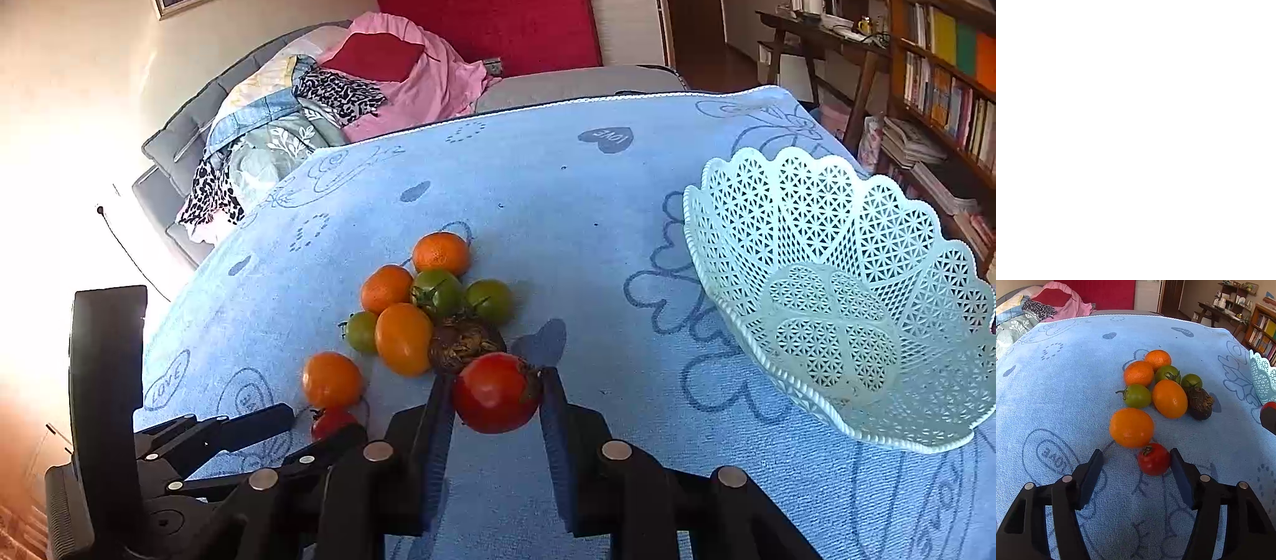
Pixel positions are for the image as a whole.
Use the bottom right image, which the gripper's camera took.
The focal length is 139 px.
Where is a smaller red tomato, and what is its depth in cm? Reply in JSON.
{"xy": [1154, 459], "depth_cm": 10.7}
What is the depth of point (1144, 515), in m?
0.098
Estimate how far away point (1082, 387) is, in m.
0.174
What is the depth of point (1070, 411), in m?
0.151
